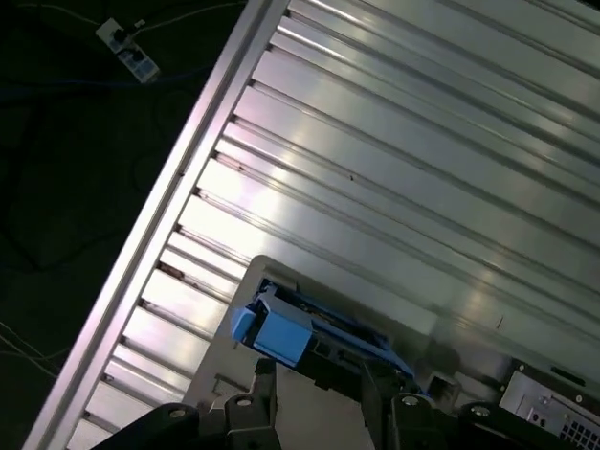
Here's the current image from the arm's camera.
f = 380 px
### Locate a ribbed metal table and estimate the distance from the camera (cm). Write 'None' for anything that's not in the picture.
(423, 167), 37.2 cm

